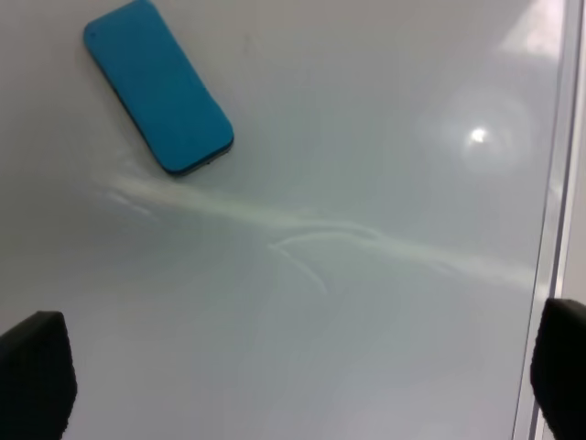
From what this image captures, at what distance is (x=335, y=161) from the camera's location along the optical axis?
0.351 meters

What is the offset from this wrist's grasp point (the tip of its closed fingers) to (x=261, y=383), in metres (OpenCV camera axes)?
(-0.022, 0.063, 0.203)

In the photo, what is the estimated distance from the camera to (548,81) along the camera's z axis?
37.5 cm

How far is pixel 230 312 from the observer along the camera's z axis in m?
0.329

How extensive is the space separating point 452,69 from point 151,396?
0.279 metres

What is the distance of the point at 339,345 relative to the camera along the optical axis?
1.087 feet

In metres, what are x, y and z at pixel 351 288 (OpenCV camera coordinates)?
(0.037, 0.040, 0.338)

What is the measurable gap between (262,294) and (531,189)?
187 millimetres

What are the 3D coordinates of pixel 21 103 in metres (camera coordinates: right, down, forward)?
(-0.162, -0.072, 0.335)

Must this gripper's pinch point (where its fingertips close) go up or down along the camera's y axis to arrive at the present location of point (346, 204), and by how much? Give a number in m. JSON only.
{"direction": "up", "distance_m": 0.042}

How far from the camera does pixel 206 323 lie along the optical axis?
32.6 cm

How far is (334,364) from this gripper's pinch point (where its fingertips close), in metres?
0.217

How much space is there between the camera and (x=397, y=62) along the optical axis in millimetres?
367

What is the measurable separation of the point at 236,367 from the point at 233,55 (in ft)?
0.637

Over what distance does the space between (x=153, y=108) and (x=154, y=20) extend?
5.5 centimetres

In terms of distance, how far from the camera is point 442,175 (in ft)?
1.170

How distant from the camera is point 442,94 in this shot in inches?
14.41

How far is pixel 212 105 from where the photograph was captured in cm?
33.2

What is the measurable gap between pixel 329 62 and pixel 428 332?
182mm

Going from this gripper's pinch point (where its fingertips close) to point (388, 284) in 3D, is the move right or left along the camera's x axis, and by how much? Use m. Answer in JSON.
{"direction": "right", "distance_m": 0.056}

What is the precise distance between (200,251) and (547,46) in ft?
0.890

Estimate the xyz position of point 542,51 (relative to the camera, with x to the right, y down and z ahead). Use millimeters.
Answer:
(171, -116, 378)
